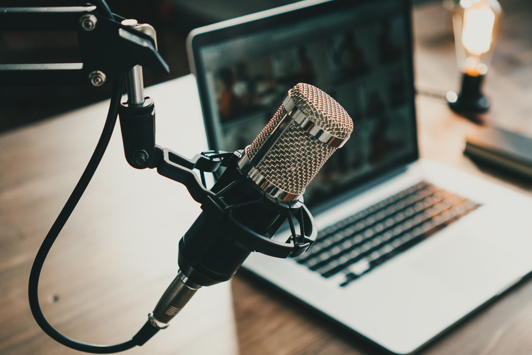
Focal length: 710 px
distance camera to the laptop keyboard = 33.8 in
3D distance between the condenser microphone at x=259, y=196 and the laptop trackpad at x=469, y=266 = 14.7 in
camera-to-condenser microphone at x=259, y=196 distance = 20.1 in
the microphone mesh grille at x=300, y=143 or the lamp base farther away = the lamp base
